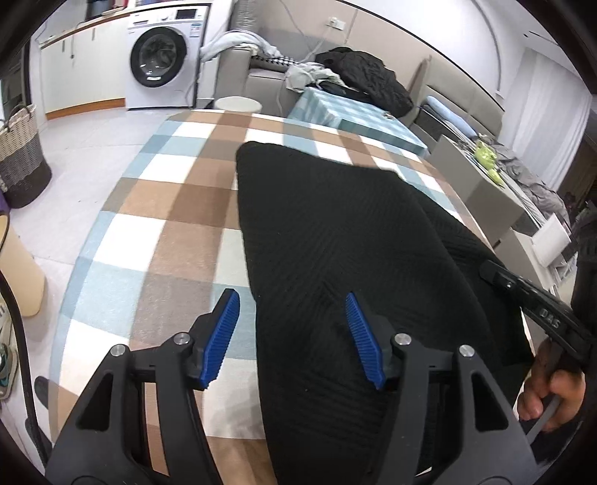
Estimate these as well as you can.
Q1. distance from camera to point (330, 388)? Use a full sentence.
A1. Relative to the camera, point (330, 388) sits at a depth of 12.2 centimeters.

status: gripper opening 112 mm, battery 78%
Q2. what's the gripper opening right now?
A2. the gripper opening is 112 mm.

Q3. How far does point (416, 160) lie from the point of view of this shot? Tell me briefly.
A3. Point (416, 160) sits 56.2 centimeters from the camera.

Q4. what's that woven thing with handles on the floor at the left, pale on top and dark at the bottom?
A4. it's a woven basket.

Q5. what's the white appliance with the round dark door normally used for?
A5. washing clothes

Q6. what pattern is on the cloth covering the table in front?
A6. it has a checked pattern in brown, white and pale blue.

